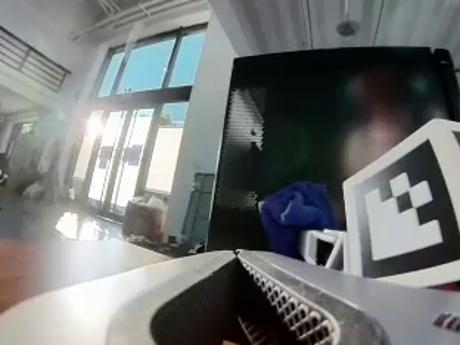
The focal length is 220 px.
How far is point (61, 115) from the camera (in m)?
5.276
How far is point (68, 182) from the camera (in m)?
4.753
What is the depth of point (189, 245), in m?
2.918
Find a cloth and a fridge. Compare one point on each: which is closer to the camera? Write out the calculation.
Cloth: at (295, 208), depth ≈ 22.8 cm
Fridge: at (333, 133), depth ≈ 30.1 cm
Depths: 22.8 < 30.1
Closer to the camera: cloth
